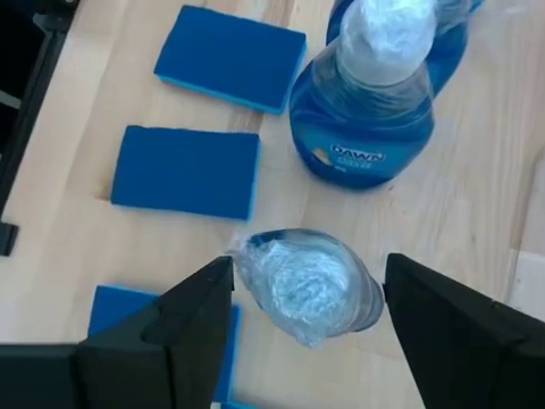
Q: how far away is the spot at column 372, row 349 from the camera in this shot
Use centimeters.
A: Estimated at 24.1 cm.
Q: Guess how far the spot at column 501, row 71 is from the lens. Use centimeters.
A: That's 26.5 cm.
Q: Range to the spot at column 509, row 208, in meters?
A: It's 0.248 m away.
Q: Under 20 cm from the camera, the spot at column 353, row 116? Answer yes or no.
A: Yes
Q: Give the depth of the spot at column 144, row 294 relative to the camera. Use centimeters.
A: It's roughly 25.2 cm from the lens.
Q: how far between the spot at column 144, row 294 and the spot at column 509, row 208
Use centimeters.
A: That's roughly 25.7 cm.
